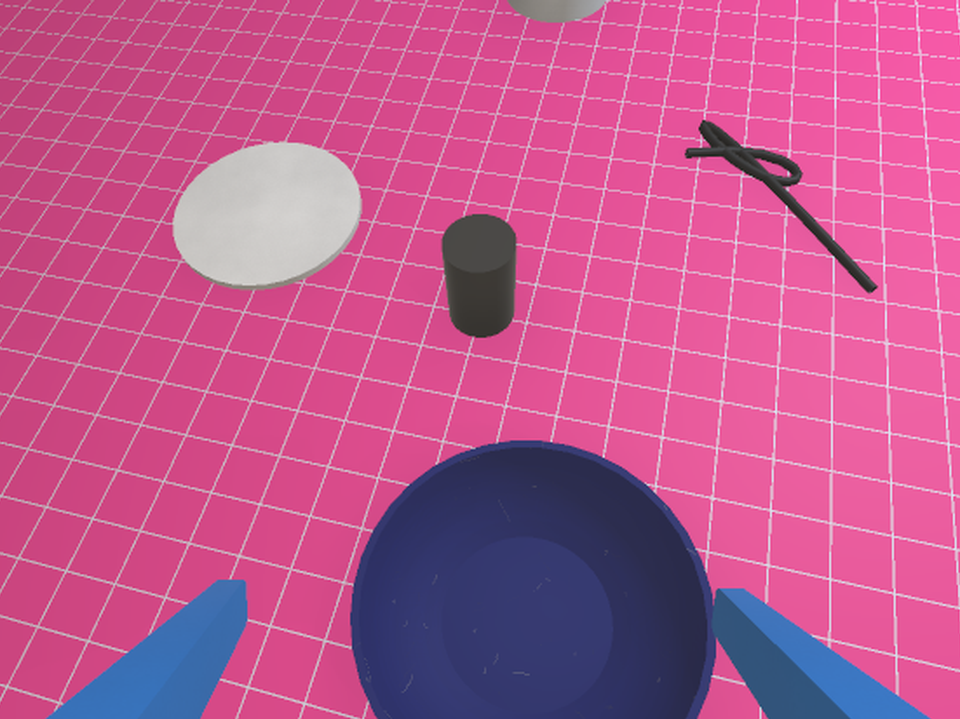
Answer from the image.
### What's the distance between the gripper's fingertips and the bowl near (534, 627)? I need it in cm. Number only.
11.0

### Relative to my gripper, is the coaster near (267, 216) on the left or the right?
left

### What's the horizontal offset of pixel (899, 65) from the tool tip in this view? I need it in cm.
26.0 to the right

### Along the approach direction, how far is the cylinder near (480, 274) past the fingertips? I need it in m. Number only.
0.142

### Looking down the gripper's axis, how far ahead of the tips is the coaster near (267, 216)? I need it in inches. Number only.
9.2

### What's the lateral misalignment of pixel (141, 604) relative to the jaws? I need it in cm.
13.4 to the left

